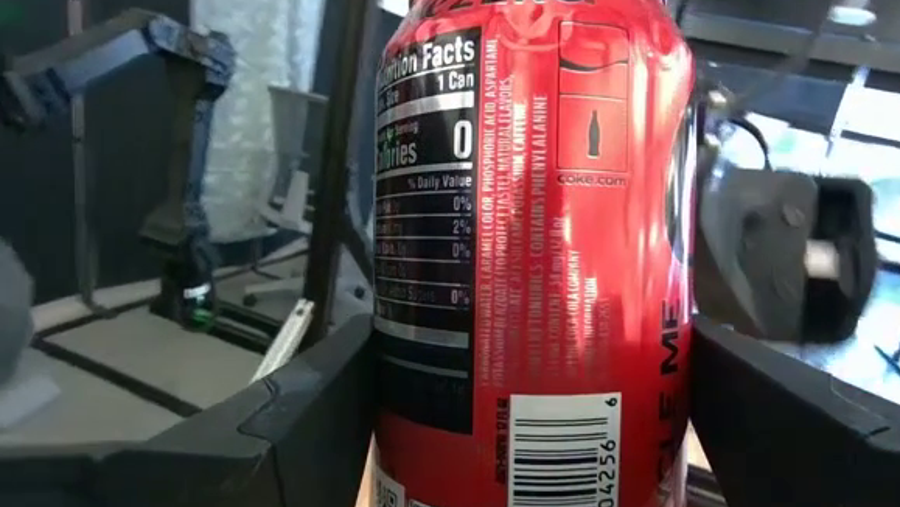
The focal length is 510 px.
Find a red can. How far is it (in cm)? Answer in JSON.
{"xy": [537, 72], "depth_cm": 7.8}
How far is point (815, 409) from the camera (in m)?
0.066
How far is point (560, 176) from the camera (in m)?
0.078
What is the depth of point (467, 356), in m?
0.080
